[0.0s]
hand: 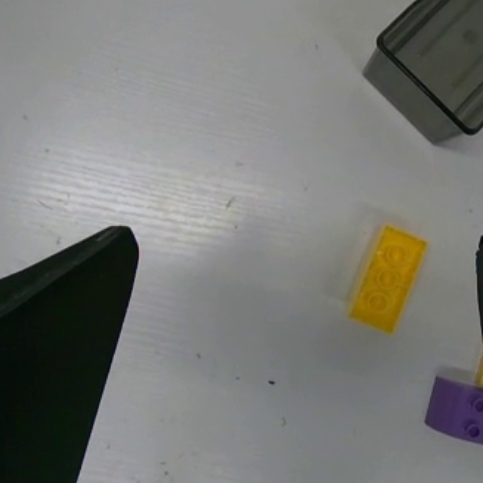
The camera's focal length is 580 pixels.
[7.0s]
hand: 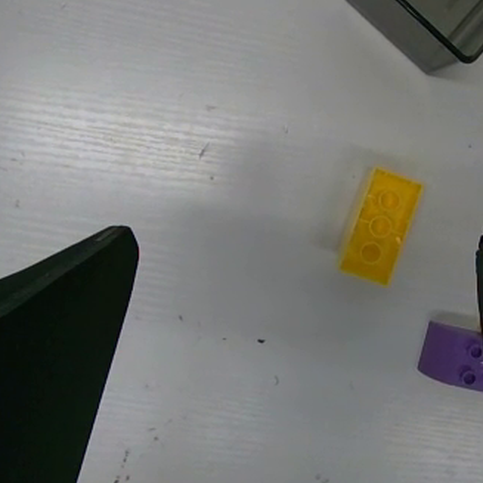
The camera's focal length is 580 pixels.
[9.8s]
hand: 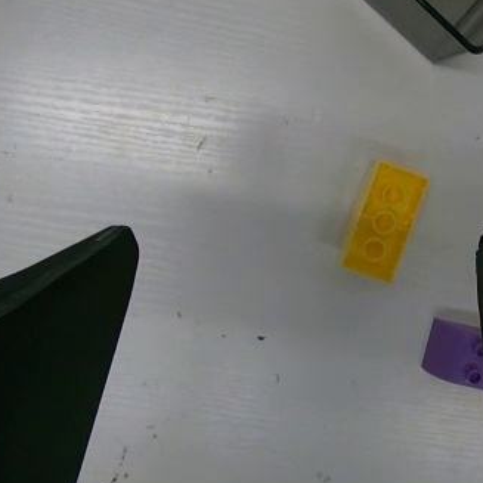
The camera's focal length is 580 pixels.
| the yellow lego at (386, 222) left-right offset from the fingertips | right 0.05 meters |
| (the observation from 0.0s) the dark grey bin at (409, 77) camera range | 0.33 meters |
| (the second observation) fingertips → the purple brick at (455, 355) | 0.23 meters |
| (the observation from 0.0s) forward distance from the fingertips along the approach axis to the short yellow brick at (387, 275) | 0.10 meters |
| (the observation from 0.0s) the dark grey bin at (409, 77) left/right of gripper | right |
